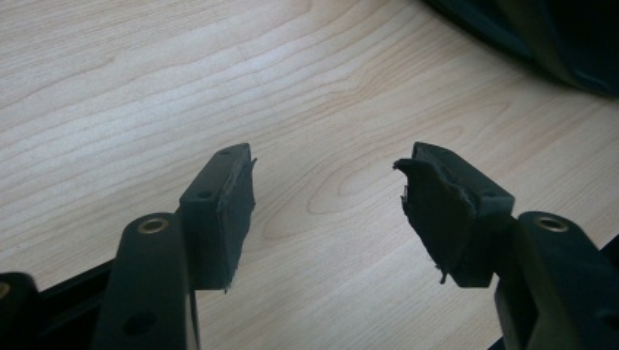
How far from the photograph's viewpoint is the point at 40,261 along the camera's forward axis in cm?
15.4

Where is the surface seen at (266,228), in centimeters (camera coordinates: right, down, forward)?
(-2.5, 3.0, 18.1)

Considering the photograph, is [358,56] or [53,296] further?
[358,56]

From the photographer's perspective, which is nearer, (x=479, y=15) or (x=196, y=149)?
(x=196, y=149)

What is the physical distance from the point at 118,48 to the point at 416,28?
0.198 metres

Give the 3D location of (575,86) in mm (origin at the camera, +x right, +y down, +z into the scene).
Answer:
(213, -71, 252)

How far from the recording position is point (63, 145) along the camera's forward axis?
0.546ft

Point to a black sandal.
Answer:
(555,37)

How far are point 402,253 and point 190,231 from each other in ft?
0.492

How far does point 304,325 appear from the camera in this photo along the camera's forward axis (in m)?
0.175

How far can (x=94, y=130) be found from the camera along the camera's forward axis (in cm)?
17.1

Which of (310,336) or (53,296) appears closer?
(53,296)

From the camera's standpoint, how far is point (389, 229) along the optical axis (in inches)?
7.74

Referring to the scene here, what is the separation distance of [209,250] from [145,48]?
0.158 metres

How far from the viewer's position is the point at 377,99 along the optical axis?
0.212 meters

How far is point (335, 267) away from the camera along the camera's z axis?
0.185 m

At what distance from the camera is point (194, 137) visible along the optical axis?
0.597ft

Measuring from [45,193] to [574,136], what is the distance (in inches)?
13.91
